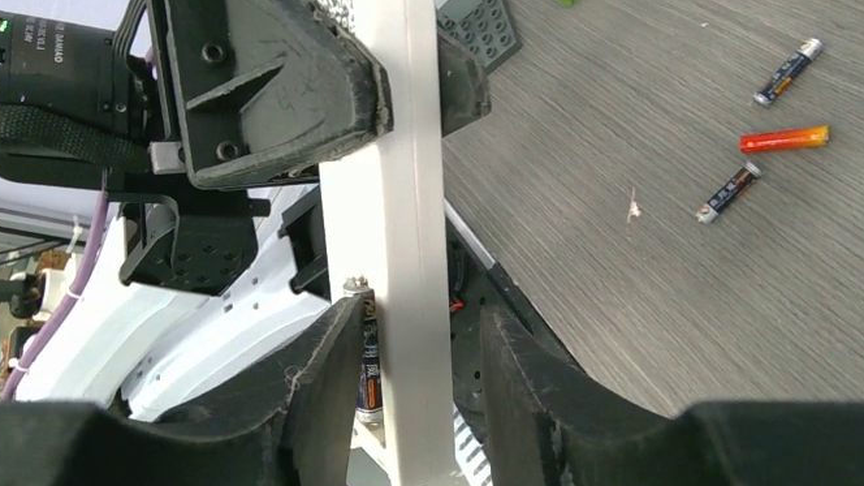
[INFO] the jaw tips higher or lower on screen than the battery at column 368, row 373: higher
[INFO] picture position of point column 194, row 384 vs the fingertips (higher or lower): lower
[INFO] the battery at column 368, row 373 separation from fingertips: 2.0 cm
